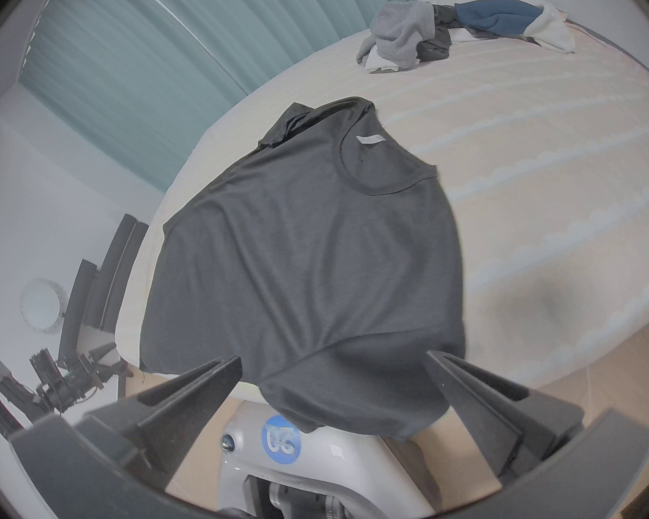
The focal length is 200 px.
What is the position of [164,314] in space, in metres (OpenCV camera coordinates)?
(-0.314, 0.109, 0.323)

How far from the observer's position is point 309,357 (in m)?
0.155

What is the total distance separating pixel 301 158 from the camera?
28.2 cm

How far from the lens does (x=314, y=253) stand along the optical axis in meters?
0.199

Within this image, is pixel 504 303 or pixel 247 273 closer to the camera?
pixel 504 303

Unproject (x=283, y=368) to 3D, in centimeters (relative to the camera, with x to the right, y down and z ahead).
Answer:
(-3.7, 9.8, 16.5)

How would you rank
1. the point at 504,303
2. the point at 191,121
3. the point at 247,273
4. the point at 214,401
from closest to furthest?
the point at 214,401, the point at 504,303, the point at 247,273, the point at 191,121

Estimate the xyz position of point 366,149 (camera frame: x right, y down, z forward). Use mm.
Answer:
(51, -134, 224)

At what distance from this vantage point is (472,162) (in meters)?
0.154

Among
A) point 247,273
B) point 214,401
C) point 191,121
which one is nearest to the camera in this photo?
point 214,401

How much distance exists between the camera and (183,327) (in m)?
0.275

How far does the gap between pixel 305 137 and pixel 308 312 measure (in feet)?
0.907

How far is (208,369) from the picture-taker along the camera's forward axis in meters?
0.071

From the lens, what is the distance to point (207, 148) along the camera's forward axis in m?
0.753

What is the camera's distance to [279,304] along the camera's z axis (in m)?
0.194

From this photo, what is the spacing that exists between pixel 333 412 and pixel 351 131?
32.2cm

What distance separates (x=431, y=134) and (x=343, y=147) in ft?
0.369

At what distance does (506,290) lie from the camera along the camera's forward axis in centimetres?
10.8

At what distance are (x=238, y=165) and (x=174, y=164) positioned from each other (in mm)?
2088

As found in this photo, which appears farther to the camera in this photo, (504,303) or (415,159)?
(415,159)

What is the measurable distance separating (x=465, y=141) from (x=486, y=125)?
4.1 cm

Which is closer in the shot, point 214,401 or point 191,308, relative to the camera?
point 214,401

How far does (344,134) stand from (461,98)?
174mm
